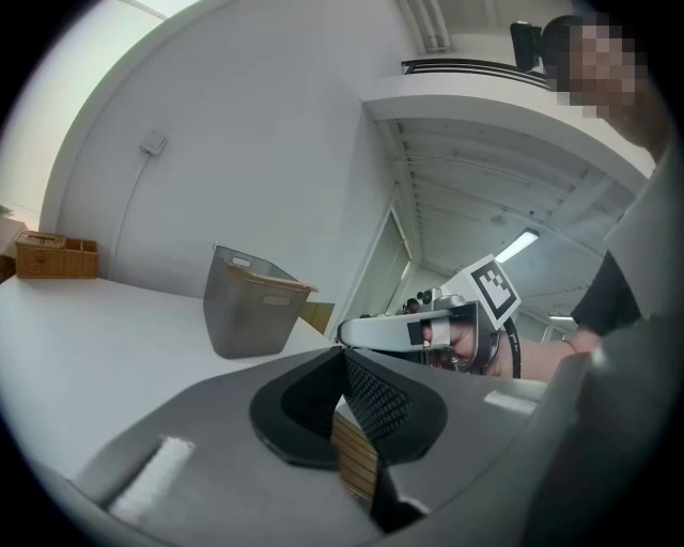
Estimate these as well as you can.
**quick q: the container near (251, 303) under 50 centimetres from the cam?**
yep

**how far away is the point at (476, 185) from the camera in this shot**
152.0 centimetres

**the point at (463, 290) vs the point at (353, 156), which is further away**
the point at (353, 156)

**For this image, determine the depth of the point at (339, 223).**
136.6 centimetres

